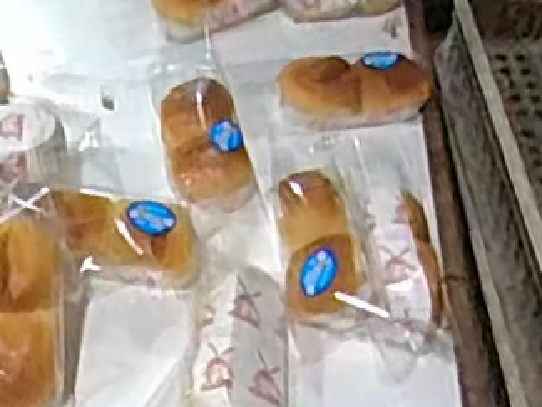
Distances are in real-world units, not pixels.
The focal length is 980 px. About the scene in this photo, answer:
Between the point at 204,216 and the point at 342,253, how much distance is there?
12.5cm

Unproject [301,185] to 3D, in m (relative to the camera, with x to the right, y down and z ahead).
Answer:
(0.026, -0.016, 0.849)

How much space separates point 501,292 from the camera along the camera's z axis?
2.837 ft

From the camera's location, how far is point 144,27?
3.377 feet

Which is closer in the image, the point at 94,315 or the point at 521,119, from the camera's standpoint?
the point at 94,315

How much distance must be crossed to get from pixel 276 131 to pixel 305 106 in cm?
5.2

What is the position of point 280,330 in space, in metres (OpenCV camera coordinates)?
(0.007, 0.097, 0.748)

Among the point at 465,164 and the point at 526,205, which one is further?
the point at 465,164

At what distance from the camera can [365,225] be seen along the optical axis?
0.807 meters

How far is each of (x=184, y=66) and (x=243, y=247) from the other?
0.702 ft

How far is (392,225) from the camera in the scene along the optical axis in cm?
80.1

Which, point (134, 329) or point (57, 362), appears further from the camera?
point (134, 329)

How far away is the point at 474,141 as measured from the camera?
100.3 cm

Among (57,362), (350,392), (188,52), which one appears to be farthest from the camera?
(188,52)

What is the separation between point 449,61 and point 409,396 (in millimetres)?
426

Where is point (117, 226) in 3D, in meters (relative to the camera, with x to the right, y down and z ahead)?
(-0.127, 0.019, 0.802)

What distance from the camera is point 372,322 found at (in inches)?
29.82

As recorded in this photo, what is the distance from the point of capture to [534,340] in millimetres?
818

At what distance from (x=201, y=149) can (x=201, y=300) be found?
0.555ft

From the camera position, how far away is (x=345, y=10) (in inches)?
43.57

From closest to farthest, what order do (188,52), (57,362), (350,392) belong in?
(57,362) < (350,392) < (188,52)

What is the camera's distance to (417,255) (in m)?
0.777

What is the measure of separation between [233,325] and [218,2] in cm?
43.9
